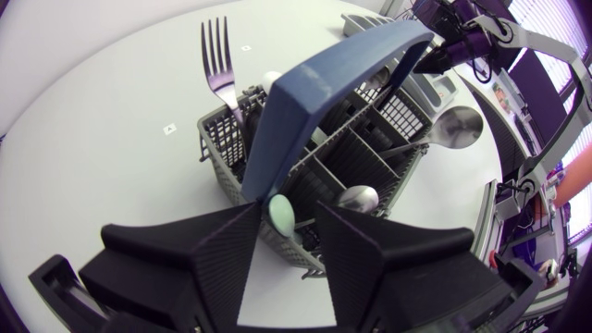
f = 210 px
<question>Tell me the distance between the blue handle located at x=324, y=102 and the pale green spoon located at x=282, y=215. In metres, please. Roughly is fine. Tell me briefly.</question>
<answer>That's roughly 0.08 m.</answer>
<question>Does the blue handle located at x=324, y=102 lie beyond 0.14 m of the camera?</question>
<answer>no</answer>
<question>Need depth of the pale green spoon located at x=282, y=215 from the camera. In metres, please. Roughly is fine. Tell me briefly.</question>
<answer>0.11 m, roughly.</answer>
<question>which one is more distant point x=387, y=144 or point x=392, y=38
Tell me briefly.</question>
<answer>The farther one is point x=387, y=144.</answer>
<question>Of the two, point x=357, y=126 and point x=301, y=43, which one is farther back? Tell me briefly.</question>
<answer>That would be point x=301, y=43.</answer>
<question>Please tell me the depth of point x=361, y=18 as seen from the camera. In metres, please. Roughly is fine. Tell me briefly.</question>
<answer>Roughly 0.50 m.</answer>
